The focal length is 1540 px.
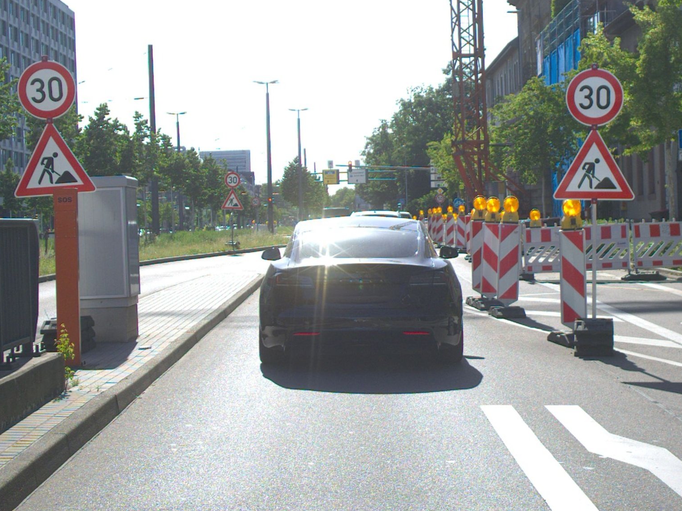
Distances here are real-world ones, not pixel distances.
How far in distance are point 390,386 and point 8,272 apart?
13.5ft

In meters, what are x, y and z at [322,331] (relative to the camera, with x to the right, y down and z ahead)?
(-0.17, 0.68, 13.92)

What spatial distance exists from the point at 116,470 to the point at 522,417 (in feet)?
11.4

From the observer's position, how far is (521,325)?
1989cm

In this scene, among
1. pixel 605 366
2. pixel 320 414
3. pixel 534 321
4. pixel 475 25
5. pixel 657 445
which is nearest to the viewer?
pixel 657 445

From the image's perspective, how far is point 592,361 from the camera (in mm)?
15529

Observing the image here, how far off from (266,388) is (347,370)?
1306 millimetres

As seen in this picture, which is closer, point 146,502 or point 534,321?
point 146,502

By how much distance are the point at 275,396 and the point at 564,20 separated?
217 ft

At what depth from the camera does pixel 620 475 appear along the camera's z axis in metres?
9.11

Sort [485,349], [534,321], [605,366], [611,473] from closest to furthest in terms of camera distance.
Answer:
[611,473] → [605,366] → [485,349] → [534,321]

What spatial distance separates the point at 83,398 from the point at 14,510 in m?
3.62

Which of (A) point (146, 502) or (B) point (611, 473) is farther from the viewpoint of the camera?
(B) point (611, 473)

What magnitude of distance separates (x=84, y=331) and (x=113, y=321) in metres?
2.37

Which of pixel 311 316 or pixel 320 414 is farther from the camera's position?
pixel 311 316

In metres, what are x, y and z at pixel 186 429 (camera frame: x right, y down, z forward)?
(-1.09, 1.21, 10.82)

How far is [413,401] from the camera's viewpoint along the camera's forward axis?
1239 cm

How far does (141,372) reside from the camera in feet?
44.0

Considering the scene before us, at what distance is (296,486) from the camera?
8582mm

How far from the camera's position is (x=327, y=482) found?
28.5 feet

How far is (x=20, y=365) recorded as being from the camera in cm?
1050

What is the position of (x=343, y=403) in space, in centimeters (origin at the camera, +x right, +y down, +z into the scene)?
(2, 117, 1218)

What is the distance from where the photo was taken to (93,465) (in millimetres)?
9336
